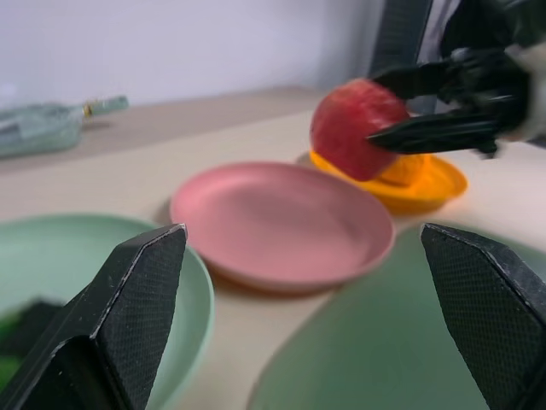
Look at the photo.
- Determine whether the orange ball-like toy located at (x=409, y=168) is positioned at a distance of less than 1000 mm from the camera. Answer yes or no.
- yes
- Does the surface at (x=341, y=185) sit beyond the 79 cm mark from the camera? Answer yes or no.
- no
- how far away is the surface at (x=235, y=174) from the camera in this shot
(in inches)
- 13.8 in
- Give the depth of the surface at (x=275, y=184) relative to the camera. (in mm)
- 359 mm
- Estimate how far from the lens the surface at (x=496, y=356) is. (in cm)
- 6.9 cm
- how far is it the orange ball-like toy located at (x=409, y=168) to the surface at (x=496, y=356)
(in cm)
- 35.4 cm
